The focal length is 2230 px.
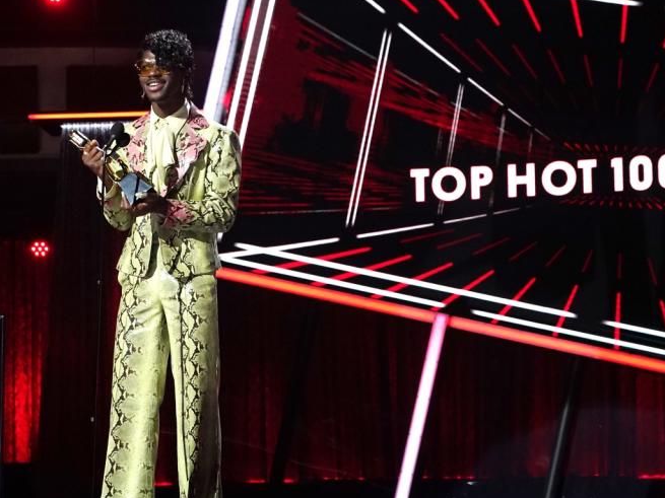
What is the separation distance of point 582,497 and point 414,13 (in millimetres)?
1987

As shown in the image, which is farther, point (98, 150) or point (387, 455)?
point (387, 455)

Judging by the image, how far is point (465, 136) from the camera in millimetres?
8447

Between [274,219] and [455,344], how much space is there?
1158mm

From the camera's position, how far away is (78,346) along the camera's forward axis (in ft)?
28.4

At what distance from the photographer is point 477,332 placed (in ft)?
27.6

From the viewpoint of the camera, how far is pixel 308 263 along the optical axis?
8.30m

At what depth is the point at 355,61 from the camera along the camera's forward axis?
8.43 m

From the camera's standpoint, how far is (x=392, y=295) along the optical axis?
835cm

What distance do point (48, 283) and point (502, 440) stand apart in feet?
8.53

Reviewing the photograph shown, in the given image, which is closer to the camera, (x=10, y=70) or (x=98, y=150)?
(x=98, y=150)

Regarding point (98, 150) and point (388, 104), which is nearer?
point (98, 150)

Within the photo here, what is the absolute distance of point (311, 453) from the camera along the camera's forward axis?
882 cm

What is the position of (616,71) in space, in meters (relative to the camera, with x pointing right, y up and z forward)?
(1.08, 0.68, 8.47)

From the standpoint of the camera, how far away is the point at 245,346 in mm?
8969

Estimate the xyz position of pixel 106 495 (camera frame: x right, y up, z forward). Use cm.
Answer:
(-61, -66, 602)

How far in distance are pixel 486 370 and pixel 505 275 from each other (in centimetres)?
76

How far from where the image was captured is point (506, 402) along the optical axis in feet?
29.6

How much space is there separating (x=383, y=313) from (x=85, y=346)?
1.16 meters

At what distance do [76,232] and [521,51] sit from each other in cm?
188

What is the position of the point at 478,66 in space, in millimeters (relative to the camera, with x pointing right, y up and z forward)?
(553, 692, 8443)
